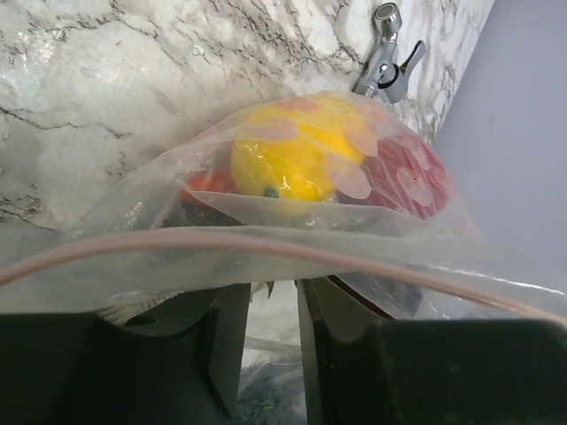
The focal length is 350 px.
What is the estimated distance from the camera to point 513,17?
644mm

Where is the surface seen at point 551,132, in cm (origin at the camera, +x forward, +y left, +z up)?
(58.0, -44.9, 14.3)

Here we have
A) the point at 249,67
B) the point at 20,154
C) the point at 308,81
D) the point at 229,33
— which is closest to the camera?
the point at 20,154

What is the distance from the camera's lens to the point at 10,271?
0.457 ft

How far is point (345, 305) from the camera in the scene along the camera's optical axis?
0.087 m

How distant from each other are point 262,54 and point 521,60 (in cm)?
62.5

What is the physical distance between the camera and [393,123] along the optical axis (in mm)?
233

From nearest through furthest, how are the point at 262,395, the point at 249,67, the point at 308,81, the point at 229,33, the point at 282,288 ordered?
the point at 229,33 < the point at 249,67 < the point at 308,81 < the point at 282,288 < the point at 262,395

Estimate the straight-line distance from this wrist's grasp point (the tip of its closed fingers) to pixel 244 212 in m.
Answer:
0.023

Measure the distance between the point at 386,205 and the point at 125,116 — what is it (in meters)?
0.137

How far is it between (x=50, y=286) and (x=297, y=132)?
140 millimetres

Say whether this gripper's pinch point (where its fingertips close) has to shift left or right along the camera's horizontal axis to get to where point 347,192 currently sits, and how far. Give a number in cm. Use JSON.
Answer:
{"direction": "right", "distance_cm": 3.7}

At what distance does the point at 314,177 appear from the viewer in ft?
0.539

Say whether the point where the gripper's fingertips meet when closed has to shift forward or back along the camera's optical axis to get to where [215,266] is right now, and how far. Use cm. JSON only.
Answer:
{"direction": "back", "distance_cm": 2.0}

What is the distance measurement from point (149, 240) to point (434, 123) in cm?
58.2

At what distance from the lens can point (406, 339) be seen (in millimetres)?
32

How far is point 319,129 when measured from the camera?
0.181 metres

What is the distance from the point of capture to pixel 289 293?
0.365 m

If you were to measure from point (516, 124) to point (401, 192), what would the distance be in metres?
0.555

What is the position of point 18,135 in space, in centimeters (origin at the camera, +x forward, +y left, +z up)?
(13.2, 10.3, 3.1)

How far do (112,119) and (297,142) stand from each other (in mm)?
87

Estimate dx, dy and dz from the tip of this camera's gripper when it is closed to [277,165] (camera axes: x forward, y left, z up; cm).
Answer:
(1.1, -0.3, 4.2)

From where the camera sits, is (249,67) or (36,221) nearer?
(36,221)

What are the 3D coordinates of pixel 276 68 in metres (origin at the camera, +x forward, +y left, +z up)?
(0.235, 0.006, 0.101)

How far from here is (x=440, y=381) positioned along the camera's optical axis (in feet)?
0.098

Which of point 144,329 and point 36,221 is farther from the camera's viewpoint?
point 36,221
